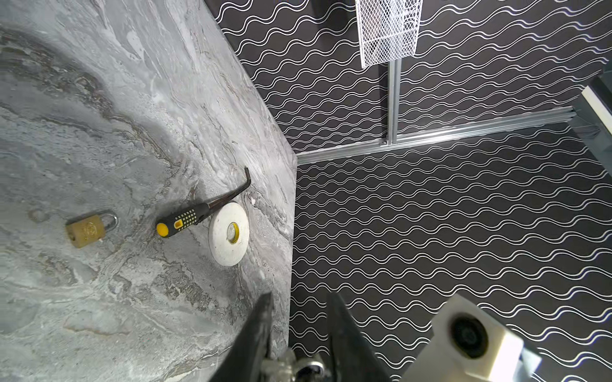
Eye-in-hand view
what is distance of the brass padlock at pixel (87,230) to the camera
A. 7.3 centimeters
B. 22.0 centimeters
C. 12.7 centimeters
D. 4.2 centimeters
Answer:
B. 22.0 centimeters
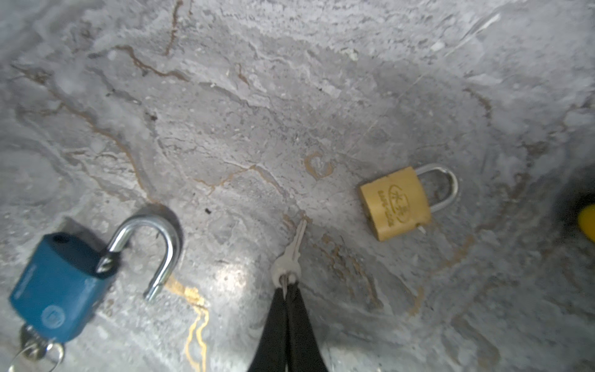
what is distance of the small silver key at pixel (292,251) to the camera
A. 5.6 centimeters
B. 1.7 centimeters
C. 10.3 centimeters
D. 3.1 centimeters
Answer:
C. 10.3 centimeters
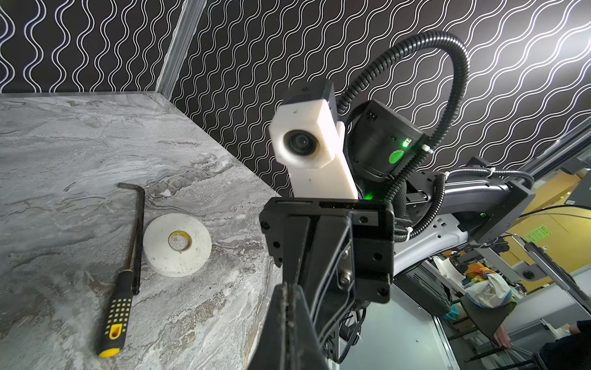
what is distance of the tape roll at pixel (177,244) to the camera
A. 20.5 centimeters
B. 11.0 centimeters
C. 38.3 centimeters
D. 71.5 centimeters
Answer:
C. 38.3 centimeters
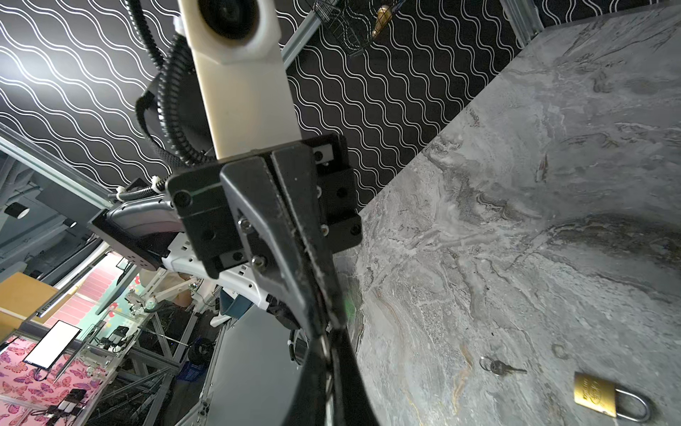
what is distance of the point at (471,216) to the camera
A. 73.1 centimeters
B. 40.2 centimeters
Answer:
B. 40.2 centimeters
